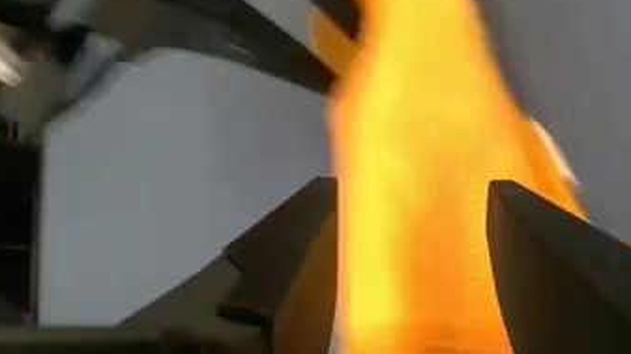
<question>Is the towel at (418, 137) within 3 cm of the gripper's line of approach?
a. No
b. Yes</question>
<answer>b</answer>
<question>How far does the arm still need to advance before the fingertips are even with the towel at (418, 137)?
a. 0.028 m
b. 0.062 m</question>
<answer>b</answer>
